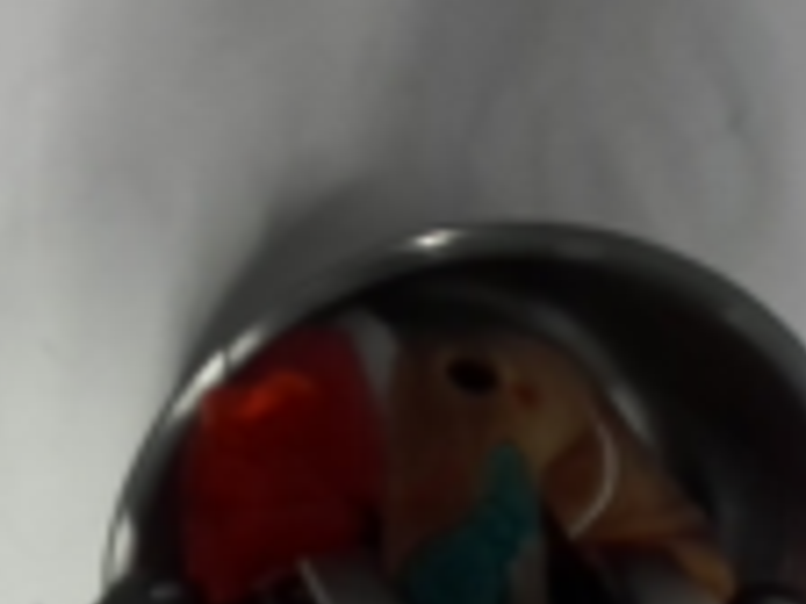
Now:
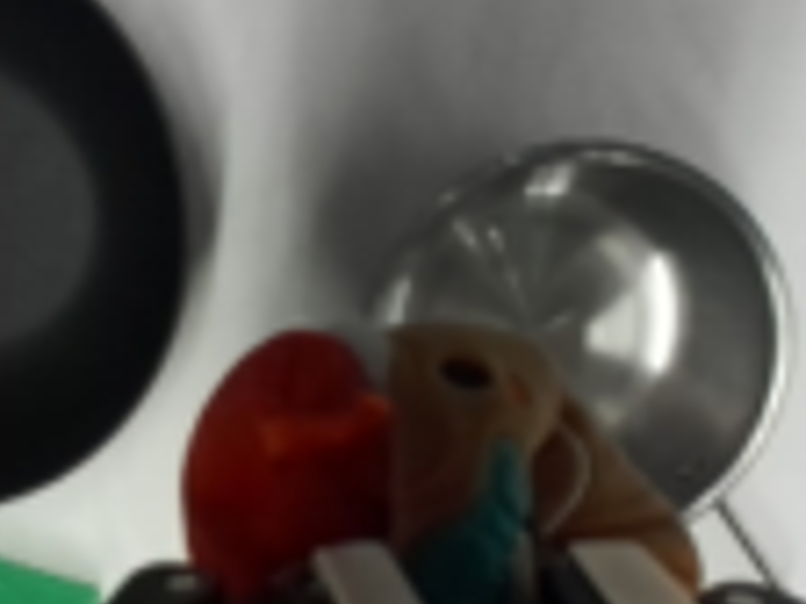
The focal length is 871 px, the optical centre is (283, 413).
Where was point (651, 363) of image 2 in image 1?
out of view
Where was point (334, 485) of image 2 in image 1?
moved
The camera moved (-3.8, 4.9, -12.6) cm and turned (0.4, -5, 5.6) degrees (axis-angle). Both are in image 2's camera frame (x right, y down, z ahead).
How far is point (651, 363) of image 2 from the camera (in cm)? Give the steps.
In image 1: out of view, so can't triangulate
Estimated depth: about 29.3 cm
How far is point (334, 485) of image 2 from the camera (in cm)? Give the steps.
In image 1: it moved, so can't triangulate
Estimated depth: about 13.1 cm
